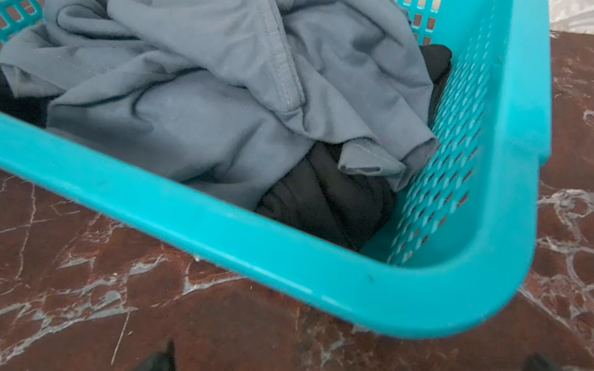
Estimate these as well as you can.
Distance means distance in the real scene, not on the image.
how far away is the spot at pixel 84,67 from the spot at pixel 212,145 ~86 mm
Quick check: how far is the spot at pixel 69,65 from the spot at pixel 297,260? ~182 mm
With the spot at pixel 495,282 as zero, what's the depth of the spot at pixel 69,65? ~125 mm
In three-dimensional space, how far apart are the spot at pixel 135,67 and the spot at pixel 302,257? ~146 mm
Tell me the distance between the camera and the spot at pixel 84,67. ~200 mm
I'm checking: the spot at pixel 135,67 further than 300 mm from the camera? No
From the camera, how far is the spot at pixel 212,145? ~174 mm
Tell me how far into the scene the spot at pixel 297,260 sits, measured from the camera. ~81 mm
